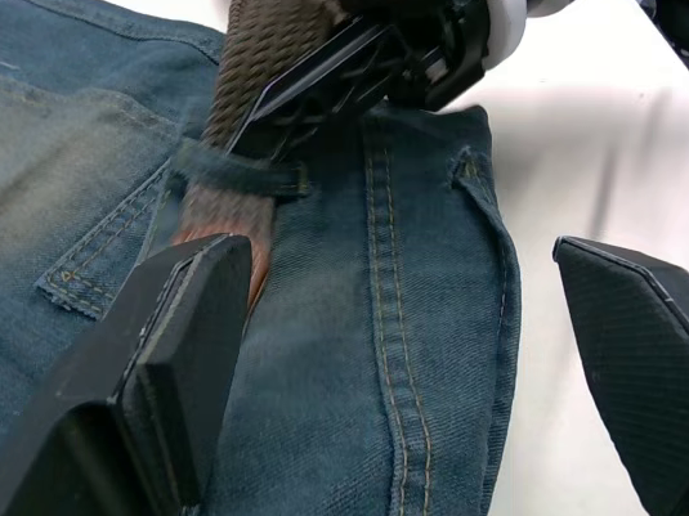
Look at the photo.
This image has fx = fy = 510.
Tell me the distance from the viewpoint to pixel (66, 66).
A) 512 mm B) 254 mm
B) 254 mm
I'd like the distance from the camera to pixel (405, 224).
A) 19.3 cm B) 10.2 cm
A) 19.3 cm
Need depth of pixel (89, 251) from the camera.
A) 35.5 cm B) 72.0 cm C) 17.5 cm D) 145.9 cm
C) 17.5 cm
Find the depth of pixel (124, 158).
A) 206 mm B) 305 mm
A) 206 mm
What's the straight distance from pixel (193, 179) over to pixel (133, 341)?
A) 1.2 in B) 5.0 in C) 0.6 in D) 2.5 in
B) 5.0 in
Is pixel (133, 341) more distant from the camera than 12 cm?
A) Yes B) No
B) No
